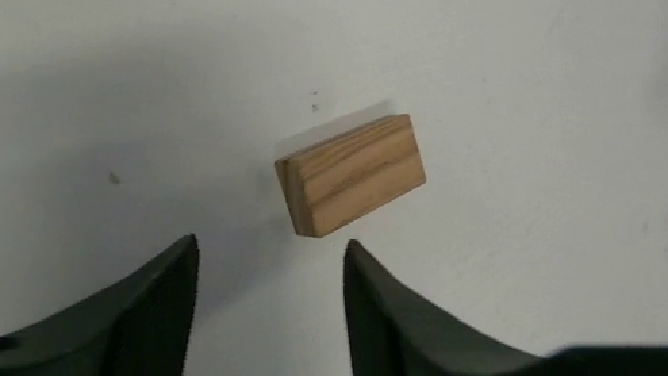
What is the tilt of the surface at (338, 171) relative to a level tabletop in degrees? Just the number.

1

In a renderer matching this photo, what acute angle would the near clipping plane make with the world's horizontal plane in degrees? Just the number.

38

